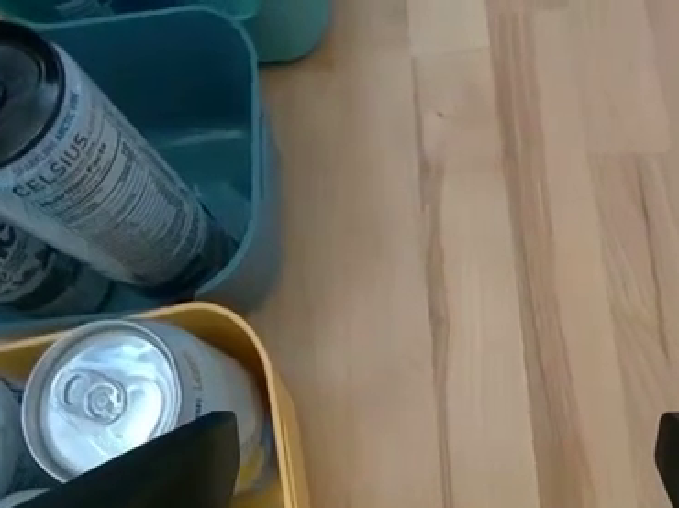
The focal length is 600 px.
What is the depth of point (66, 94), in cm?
18.4
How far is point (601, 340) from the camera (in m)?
0.305
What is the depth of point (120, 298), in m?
0.325
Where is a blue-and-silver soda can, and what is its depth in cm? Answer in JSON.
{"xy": [11, 125], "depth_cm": 18.2}
